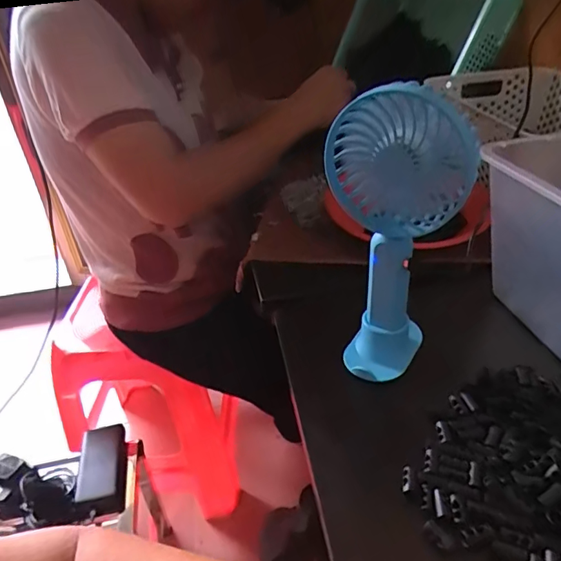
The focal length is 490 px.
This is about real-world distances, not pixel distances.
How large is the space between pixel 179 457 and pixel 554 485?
84.6 centimetres

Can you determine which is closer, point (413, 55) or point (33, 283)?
point (413, 55)

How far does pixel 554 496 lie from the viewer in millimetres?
295

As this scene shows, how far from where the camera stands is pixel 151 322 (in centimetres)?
81.4

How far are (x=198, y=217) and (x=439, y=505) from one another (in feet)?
1.822

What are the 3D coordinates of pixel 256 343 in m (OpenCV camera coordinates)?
(-0.041, 0.107, 0.829)

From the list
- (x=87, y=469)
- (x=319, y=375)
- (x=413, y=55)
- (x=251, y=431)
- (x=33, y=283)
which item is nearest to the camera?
(x=319, y=375)

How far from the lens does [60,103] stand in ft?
1.588

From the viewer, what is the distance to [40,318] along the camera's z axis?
1697mm

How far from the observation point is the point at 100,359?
0.901 metres

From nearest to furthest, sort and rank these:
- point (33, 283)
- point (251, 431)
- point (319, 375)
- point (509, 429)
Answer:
point (509, 429), point (319, 375), point (251, 431), point (33, 283)

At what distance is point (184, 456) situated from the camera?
1.019 metres

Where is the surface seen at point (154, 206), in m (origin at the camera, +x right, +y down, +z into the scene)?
(-0.220, -0.130, 0.851)

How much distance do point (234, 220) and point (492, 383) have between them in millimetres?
489

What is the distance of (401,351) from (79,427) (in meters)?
0.895

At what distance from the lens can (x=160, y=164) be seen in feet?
2.398

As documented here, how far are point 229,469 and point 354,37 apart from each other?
0.999 m

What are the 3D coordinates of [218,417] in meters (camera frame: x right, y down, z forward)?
(-0.128, 0.281, 1.001)

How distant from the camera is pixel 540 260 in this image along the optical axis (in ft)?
1.398

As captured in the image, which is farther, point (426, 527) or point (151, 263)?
point (151, 263)

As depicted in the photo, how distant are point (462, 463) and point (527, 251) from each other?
0.208 metres

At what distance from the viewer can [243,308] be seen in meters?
0.784

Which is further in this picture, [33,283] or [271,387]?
[33,283]
